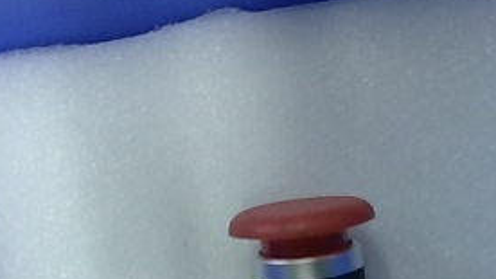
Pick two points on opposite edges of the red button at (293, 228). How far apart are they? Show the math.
Actual size ≈ 3.4 cm
Edges: (231, 234), (365, 222)
Size in the image = √((365 - 231)² + (234 - 222)²) = 135 px
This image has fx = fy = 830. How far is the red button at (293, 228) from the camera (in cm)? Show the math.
Depth = focal length · actual size / size in the image = 830 · 3.4 / 135 = 20.9 cm
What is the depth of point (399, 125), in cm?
24.0
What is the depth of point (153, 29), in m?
0.242
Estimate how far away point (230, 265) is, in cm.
24.2
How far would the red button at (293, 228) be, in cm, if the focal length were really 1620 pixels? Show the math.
Depth = focal length · actual size / size in the image = 1620 · 3.4 / 135 = 40.8 cm
